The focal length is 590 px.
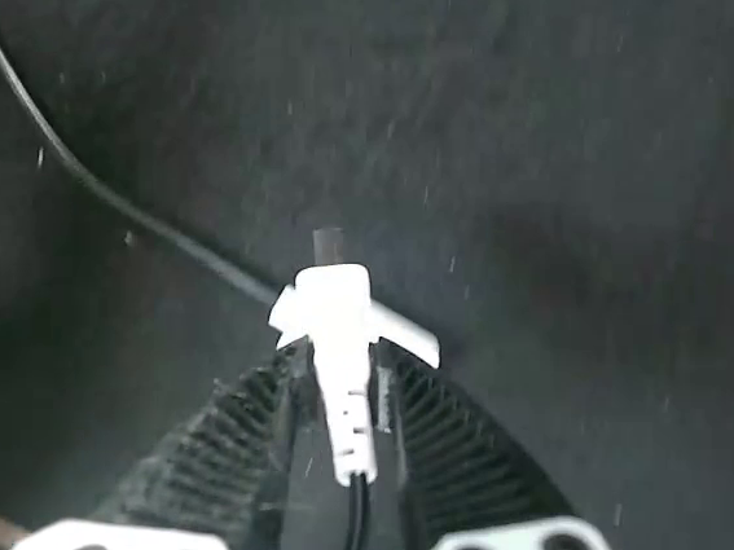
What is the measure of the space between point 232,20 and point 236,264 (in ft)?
0.254

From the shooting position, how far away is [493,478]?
90 mm

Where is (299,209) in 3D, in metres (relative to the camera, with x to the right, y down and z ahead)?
(-0.022, -0.022, 0.196)

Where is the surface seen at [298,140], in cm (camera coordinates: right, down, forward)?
(-2.2, -4.4, 19.1)

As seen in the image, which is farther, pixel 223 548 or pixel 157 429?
pixel 157 429

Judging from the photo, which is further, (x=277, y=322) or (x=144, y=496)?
(x=277, y=322)

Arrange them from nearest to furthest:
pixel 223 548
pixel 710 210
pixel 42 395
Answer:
pixel 223 548 → pixel 710 210 → pixel 42 395

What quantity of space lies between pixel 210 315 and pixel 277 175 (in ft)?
0.178

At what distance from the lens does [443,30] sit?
182 mm

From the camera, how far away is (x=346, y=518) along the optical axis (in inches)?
8.57

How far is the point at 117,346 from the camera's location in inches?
8.23

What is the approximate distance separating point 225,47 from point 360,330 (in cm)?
11.2

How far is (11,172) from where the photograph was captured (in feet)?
0.645

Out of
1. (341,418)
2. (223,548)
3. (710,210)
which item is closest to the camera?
(223,548)

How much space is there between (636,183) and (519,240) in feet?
0.135

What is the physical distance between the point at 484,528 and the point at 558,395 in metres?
0.139

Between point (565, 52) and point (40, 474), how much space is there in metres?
0.235

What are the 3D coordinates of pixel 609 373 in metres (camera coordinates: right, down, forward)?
(0.085, 0.035, 0.206)

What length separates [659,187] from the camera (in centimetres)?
19.1

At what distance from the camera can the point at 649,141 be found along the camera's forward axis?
0.616 feet

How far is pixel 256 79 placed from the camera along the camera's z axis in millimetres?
187

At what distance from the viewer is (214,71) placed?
0.187 m

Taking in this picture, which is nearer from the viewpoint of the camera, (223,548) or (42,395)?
(223,548)
